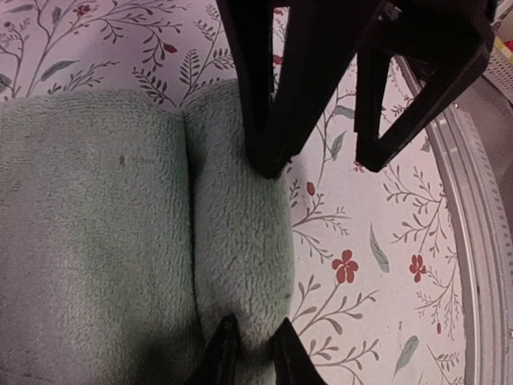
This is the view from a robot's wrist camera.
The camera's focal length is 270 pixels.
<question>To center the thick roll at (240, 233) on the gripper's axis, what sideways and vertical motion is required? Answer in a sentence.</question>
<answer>The in-plane displacement from the gripper axis to the thick roll at (240, 233) amounts to 0.5cm to the left and 3.6cm up.</answer>
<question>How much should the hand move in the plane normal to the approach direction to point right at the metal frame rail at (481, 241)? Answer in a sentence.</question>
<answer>In the gripper's frame, pointing the fingers straight at the metal frame rail at (481, 241) calls for a shift of 21.4cm to the right and 4.1cm down.</answer>
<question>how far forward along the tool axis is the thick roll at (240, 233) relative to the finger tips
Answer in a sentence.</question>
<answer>The remaining forward travel before the fingers are even with the thick roll at (240, 233) is 1.1cm.</answer>
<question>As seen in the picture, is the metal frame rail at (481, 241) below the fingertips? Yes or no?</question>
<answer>No.</answer>
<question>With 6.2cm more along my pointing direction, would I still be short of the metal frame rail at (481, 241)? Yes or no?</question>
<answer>yes</answer>
